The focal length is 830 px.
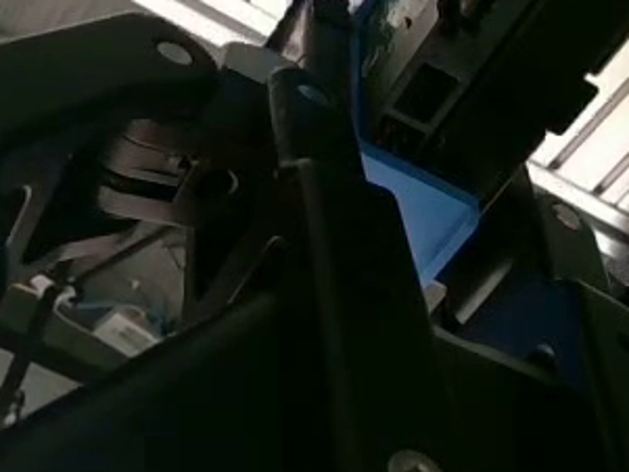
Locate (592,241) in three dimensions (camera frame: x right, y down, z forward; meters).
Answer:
(0.042, 0.001, 0.125)

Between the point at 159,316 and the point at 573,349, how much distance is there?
175.2cm

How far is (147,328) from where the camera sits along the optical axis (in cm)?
181.4

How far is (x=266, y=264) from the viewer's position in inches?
3.71

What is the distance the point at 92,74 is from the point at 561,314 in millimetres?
63

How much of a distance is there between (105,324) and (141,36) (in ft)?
5.799

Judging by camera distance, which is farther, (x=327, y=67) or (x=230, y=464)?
(x=327, y=67)

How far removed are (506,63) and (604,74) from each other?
0.438 meters

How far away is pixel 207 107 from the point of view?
109mm

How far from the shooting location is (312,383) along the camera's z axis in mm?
75

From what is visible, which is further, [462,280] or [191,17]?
[191,17]

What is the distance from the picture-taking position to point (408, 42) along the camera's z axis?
12.6 cm

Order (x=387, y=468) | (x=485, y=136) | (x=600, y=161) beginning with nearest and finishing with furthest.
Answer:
(x=387, y=468) → (x=485, y=136) → (x=600, y=161)

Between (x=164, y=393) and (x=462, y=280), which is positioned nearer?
(x=164, y=393)

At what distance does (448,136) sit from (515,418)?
51 mm

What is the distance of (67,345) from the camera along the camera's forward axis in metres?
1.841

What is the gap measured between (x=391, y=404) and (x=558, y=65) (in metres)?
0.066

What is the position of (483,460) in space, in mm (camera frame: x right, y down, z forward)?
(16, 21, 82)

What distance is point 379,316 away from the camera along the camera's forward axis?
0.081 meters

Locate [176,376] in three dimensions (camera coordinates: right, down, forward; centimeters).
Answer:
(-1.2, 1.2, 7.4)

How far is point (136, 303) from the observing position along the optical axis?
179.0cm

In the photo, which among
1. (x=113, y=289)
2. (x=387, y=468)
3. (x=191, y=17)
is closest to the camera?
(x=387, y=468)

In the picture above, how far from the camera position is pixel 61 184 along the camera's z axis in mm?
98
